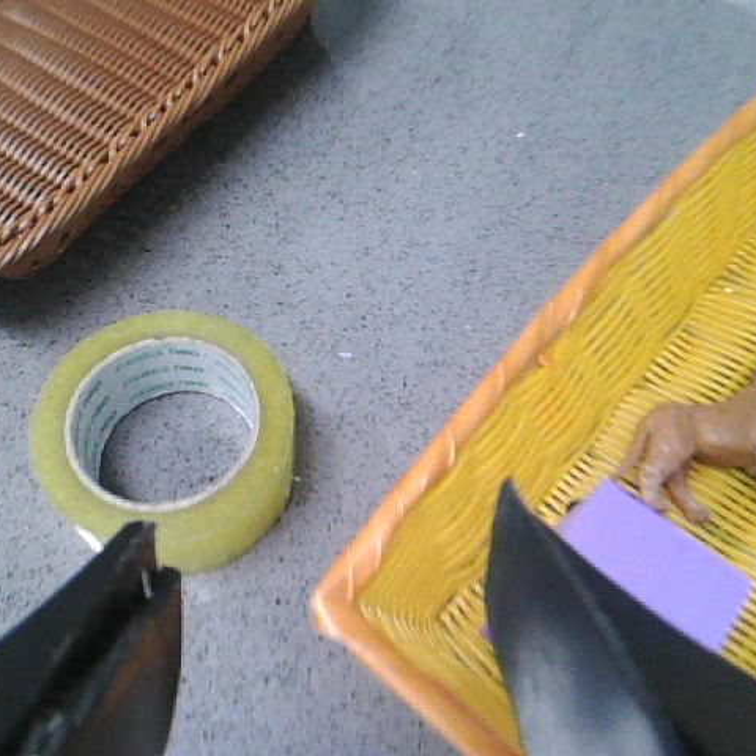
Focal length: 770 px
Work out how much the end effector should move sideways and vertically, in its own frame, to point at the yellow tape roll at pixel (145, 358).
left 3.2 inches and down 2.1 inches
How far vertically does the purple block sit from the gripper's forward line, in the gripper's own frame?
down 3.7 inches
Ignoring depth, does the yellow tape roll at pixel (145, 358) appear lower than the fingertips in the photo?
no
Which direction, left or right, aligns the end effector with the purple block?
right
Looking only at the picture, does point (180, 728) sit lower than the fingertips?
yes
